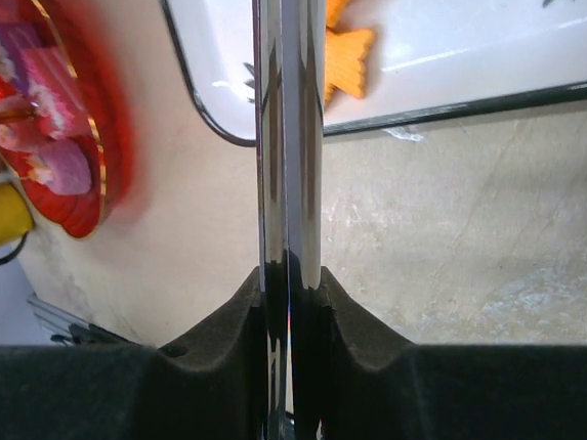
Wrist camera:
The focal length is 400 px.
farther object (point (347, 250) | point (539, 114)):
Point (347, 250).
greater camera distance (point (414, 50), point (433, 299)):
Point (433, 299).
point (418, 119) depth estimate:
6.5 inches.
larger camera distance point (148, 162) or point (313, 188):
Point (148, 162).
measured distance point (148, 162) to point (418, 119):
9.4 inches.
Distance (point (539, 114), point (347, 250)):
4.7 inches.
